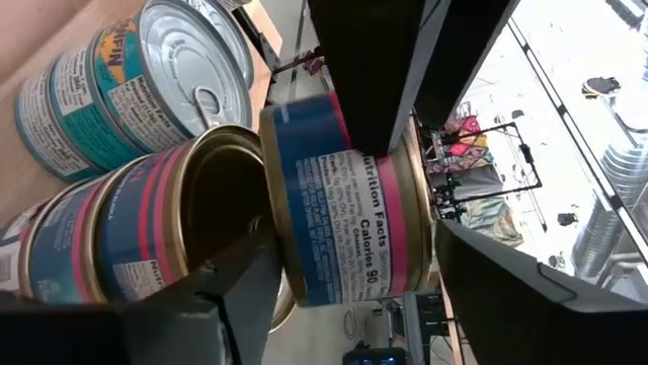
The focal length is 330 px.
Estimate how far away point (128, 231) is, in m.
0.108
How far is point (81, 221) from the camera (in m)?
0.118
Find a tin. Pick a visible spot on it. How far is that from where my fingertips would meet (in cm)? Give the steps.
Where the fingertips would meet: at (355, 238), depth ≈ 10.9 cm
Tin: at (351, 216), depth ≈ 9.4 cm
Ahead = object depth − fingertip depth = 9.4 − 10.9 = -1.5 cm
Right of the fingertips ≈ -0.2 cm
Down from the fingertips ≈ -0.9 cm
Distance = √(ahead² + right² + down²) = √((-1.5)² + (-0.2)² + (-0.9)²) = 1.8 cm
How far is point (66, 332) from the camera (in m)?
0.036
